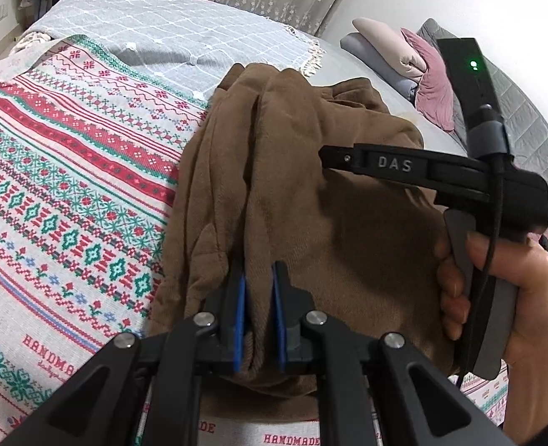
[request] Locate a patterned bedspread with one point.
[reply] (x=36, y=202)
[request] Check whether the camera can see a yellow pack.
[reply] No
[request] Depth to the pink cushion seen at (x=412, y=64), please. (in centimeters) Leave out the unit.
[reply] 105.3
